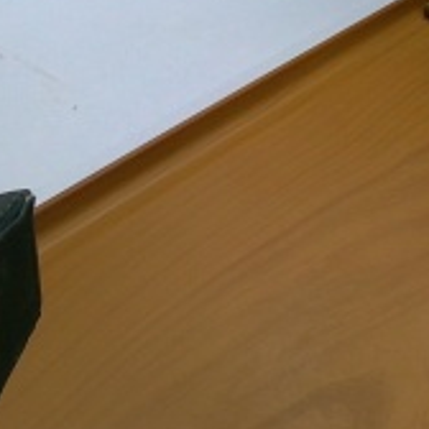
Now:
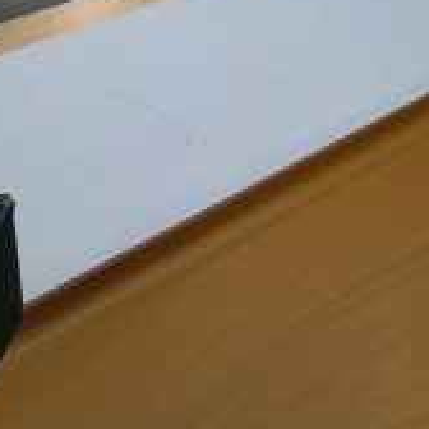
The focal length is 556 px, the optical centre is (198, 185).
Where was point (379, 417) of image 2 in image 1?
[258, 405]
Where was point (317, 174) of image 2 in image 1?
[211, 134]
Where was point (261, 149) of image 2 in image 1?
[153, 109]
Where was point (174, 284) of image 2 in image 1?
[44, 269]
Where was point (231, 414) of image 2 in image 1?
[95, 416]
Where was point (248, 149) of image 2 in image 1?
[140, 109]
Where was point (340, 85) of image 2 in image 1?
[245, 32]
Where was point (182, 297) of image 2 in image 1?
[52, 284]
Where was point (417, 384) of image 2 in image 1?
[303, 363]
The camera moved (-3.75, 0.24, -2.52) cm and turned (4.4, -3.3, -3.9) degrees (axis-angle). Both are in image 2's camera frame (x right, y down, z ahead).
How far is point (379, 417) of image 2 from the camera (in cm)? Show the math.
In image 1: (258, 405)
Lens distortion: small
Corrected for the turn = (258, 405) rotated by (-4.4, 3.3, 3.9) degrees = (276, 463)
Shift in x = 276 − 379 = -103 px
Pixels from centre = 276 − 198 = 78 px
Depth = (focal length × move right − pixels from centre × move ahead) ÷ shift = (556 × (-3.75) − 78 × (-2.52)) ÷ (-103) = (-2085 − (-196.56)) ÷ (-103) = -1888.44 ÷ (-103) = 18.3 cm
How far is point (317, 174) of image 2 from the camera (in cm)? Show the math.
In image 1: (211, 134)
Lens distortion: small
Corrected for the turn = (211, 134) rotated by (-4.4, 3.3, 3.9) degrees = (245, 179)
Shift in x = 245 − 317 = -72 px
Pixels from centre = 245 − 198 = 47 px
Depth = (focal length × move right − pixels from centre × move ahead) ÷ shift = (556 × (-3.75) − 47 × (-2.52)) ÷ (-72) = (-2085 − (-118.44)) ÷ (-72) = -1966.56 ÷ (-72) = 27.3 cm
